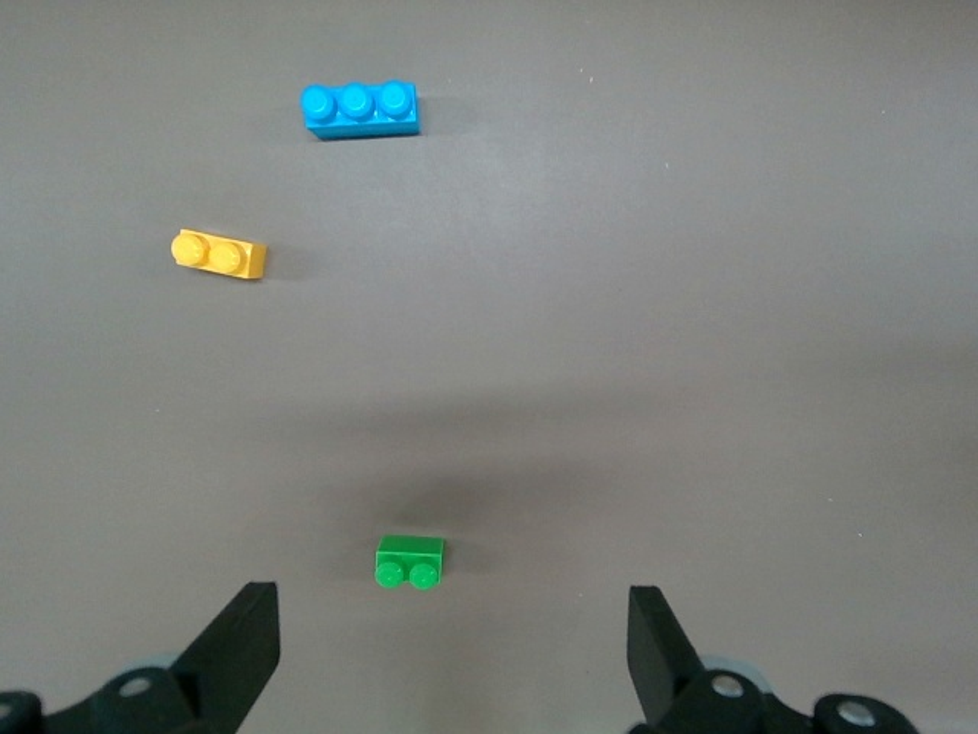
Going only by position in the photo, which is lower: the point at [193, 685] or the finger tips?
The point at [193, 685].
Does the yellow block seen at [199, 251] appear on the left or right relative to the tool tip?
left
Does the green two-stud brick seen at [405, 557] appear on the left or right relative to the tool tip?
left
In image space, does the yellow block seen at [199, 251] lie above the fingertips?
Yes.
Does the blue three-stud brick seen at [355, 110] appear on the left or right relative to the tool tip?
left
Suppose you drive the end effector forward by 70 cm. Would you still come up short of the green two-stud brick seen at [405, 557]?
No.
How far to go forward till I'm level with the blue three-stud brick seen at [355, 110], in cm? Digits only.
34.0
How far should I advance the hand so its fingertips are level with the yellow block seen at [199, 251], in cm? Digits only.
35.0
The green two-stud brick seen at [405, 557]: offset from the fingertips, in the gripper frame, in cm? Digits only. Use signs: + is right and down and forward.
(-7.4, 14.7, 38.7)
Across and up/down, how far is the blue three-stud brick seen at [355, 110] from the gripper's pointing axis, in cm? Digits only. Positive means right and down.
(-10.4, -24.8)
